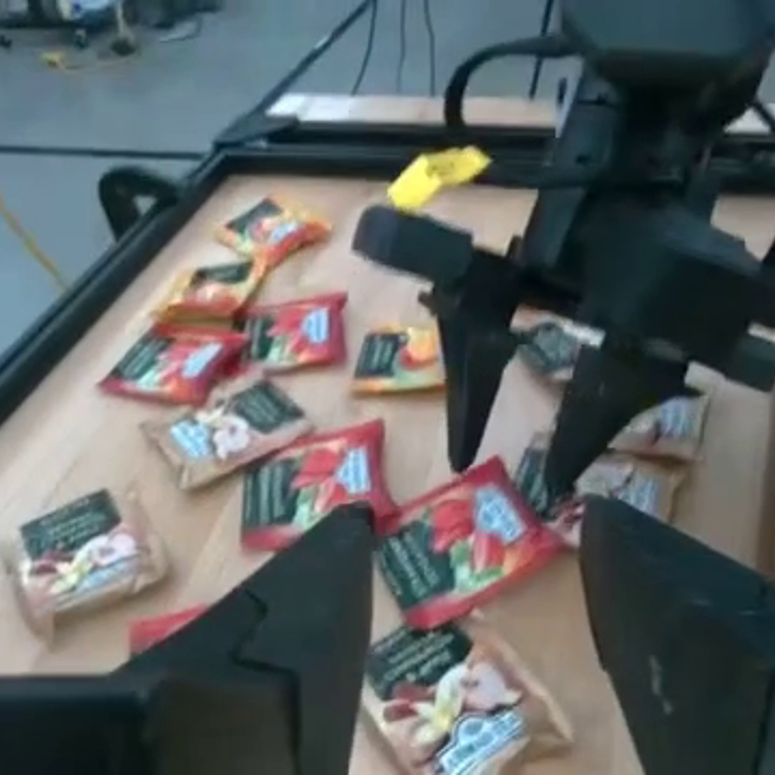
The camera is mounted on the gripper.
If the red tea sachet seen at <321, 474> and the red strawberry sachet seen at <470, 541> were packed in a box in reverse order from how the photo shows them, which side would the red tea sachet seen at <321, 474> be on, right or left?
right

Approaching the red tea sachet seen at <321, 474> to sweep it apart from the red strawberry sachet seen at <470, 541>: come at it from the right or left, in camera terms?
right

